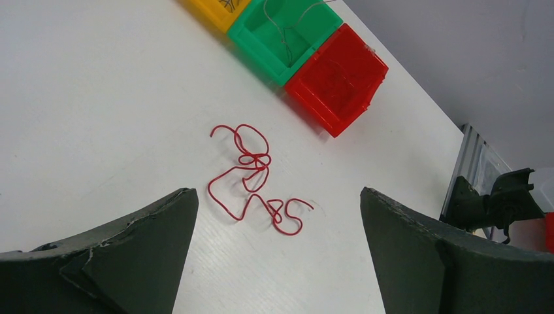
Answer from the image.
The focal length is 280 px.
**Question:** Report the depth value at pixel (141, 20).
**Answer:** It's 0.406 m away.

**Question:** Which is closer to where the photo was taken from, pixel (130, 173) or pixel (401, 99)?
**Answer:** Pixel (130, 173) is in front.

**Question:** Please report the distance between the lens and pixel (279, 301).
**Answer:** Around 0.353 m.

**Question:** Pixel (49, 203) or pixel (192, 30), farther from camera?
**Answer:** Pixel (192, 30), it's more distant.

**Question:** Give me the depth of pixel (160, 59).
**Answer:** Looks like 0.398 m.

